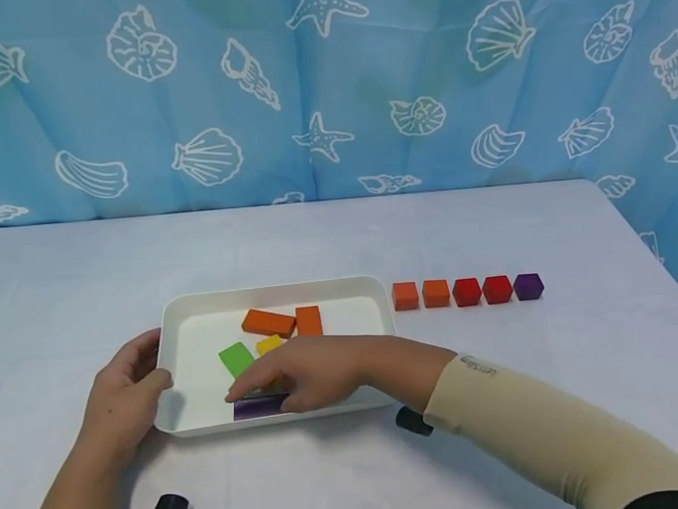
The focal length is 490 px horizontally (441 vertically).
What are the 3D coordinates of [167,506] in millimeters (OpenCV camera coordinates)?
(-154, 254, 470)

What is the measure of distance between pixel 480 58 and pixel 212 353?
54.0 centimetres

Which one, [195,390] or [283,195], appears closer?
[195,390]

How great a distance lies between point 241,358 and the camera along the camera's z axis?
0.59 meters

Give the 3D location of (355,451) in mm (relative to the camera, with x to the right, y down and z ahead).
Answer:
(18, 230, 523)

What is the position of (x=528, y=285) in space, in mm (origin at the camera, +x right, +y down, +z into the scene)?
(262, 47, 655)

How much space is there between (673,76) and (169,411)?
844mm

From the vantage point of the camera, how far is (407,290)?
648 millimetres

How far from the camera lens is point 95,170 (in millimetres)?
692

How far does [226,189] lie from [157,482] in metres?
0.44

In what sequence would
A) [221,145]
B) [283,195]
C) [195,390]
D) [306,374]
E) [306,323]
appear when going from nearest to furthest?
1. [306,374]
2. [195,390]
3. [306,323]
4. [221,145]
5. [283,195]

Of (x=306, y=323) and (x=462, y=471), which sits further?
(x=306, y=323)

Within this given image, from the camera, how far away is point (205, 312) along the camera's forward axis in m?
0.65

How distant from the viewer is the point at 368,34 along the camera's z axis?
601 millimetres

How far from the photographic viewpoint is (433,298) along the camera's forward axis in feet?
2.14

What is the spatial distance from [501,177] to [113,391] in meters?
0.66

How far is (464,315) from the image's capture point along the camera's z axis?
0.65 metres

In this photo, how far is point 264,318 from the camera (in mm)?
630

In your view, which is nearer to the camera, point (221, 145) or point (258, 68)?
point (258, 68)

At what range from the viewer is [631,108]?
2.431 ft

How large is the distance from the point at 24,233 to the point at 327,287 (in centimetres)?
45.2

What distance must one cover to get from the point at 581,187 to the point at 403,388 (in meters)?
0.61

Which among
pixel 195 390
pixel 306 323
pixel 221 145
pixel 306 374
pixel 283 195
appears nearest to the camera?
pixel 306 374
